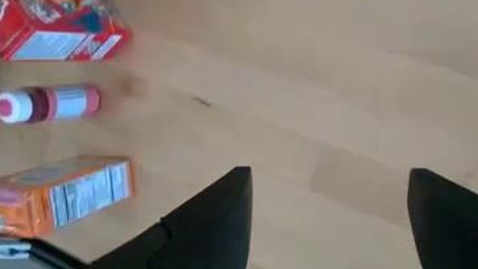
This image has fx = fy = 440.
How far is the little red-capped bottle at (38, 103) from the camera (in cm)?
40.2
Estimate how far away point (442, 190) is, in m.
0.090
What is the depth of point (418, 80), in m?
0.361
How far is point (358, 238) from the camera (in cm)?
39.4
